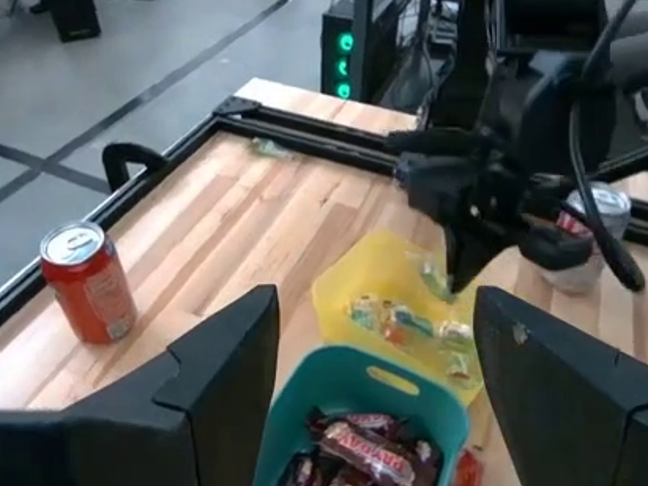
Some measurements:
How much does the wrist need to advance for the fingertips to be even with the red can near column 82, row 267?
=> 31.5 cm forward.
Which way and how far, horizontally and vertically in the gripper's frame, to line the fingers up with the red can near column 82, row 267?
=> It's 23.6 cm to the left and 13.6 cm down in the gripper's frame.
